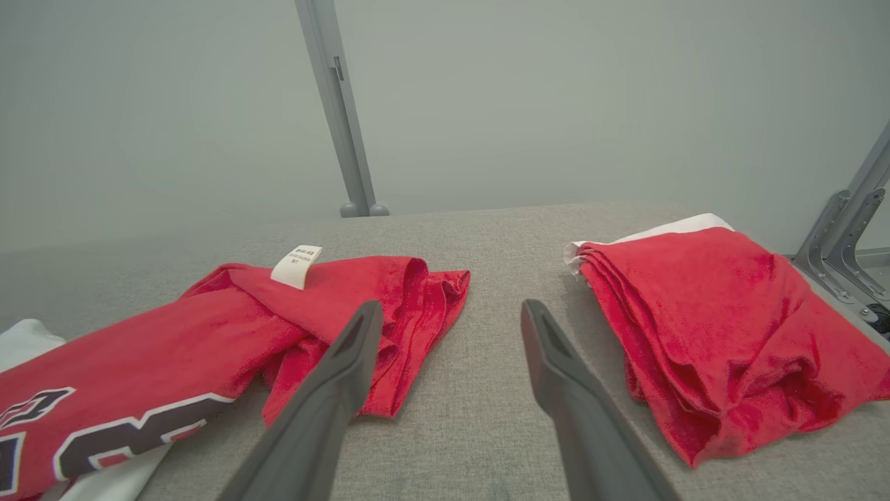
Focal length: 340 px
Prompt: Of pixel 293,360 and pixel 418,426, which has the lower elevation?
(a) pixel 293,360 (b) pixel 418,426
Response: b

